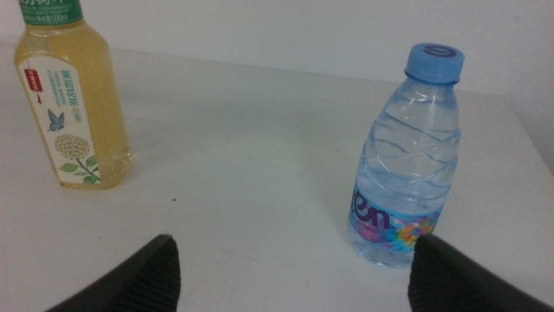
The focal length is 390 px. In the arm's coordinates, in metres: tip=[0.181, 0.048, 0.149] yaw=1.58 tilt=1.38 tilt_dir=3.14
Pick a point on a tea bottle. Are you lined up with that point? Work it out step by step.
Tea bottle: at (74, 96)
Going straight down, the gripper lands: below the picture
Error right in the picture ≈ -0.161 m
Error up in the picture ≈ 0.196 m
Picture right, in the arm's axes = (cos(yaw), sin(yaw)) = (cos(1.58), sin(1.58)) = (-0.009, 1.000)
Picture up, in the arm's axes = (-sin(yaw), cos(yaw)) = (-1.000, -0.009)
Move = error right × picture right + error up × picture up = -0.161 × (-0.009, 1.000) + 0.196 × (-1.000, -0.009) = (-0.195, -0.163) m
Target = tip + move = (0.181, 0.048) + (-0.195, -0.163) = (-0.014, -0.115) m
Length of the move = √((-0.195)² + (-0.163)²) = 0.254 m
Lined up (within 0.02 m)? 0.254 ≥ 0.02, so no
